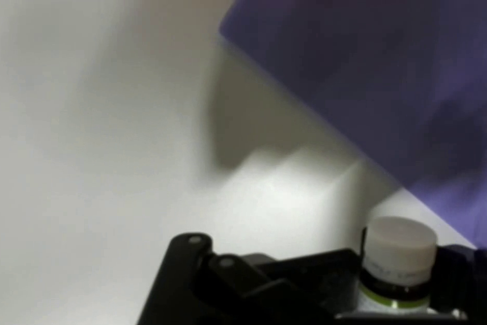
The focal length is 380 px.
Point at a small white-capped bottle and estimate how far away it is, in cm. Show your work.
Pixel: (401, 240)
Edge pixels: (363, 262), (431, 269)
Size in pixels = √((431 − 363)² + (269 − 262)²) = 68 px
Real size ≈ 2.3 cm
Distance = focal length × real size ÷ size in pixels = 380 × 2.3 ÷ 68 = 12.9 cm
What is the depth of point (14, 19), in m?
0.145
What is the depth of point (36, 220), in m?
0.185
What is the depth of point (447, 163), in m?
0.171
